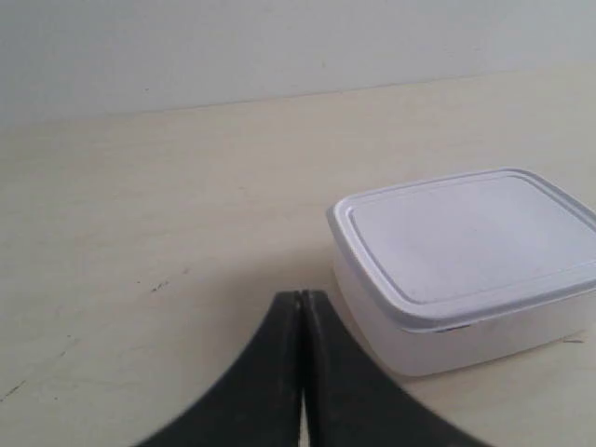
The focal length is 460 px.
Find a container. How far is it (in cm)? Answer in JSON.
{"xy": [466, 262], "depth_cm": 30.1}
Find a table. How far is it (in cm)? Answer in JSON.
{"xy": [159, 284], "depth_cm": 37.4}
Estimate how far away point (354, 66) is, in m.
0.683
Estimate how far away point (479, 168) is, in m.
0.510
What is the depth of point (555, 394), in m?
0.288
